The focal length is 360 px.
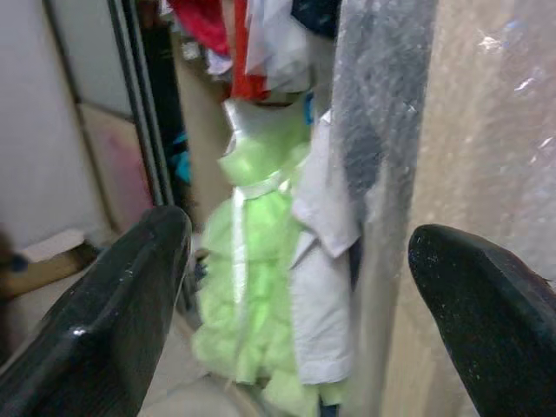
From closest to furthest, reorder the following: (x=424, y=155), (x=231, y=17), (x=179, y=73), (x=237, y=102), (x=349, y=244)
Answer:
(x=424, y=155) < (x=349, y=244) < (x=231, y=17) < (x=237, y=102) < (x=179, y=73)

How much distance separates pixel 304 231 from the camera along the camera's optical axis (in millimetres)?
517

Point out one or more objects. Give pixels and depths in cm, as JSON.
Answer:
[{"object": "white garment", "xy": [327, 279], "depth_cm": 51.3}, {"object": "light green dress", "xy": [252, 287], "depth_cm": 71.2}]

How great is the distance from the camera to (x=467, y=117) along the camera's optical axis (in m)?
0.235

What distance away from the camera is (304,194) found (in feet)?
1.679

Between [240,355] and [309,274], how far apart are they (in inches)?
11.72

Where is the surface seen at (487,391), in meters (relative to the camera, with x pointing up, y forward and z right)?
(-0.037, 0.071, 0.042)

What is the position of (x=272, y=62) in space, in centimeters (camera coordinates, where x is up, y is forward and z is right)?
(20.8, 50.3, -1.1)

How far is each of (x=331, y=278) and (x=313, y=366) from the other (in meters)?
0.169

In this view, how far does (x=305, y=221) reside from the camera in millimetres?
507

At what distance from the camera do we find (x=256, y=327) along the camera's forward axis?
69.4 centimetres

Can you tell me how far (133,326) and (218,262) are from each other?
27.03 inches

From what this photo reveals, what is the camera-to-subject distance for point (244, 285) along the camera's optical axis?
709mm

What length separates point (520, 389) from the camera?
0.205ft

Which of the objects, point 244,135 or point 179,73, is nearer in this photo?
point 244,135

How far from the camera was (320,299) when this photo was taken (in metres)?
0.534

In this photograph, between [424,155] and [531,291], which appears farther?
[424,155]
